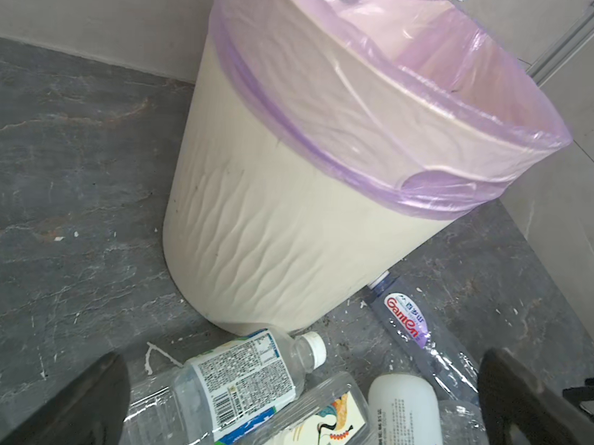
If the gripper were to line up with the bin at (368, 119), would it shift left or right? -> Right.
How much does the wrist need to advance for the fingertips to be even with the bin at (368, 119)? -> 4.1 in.
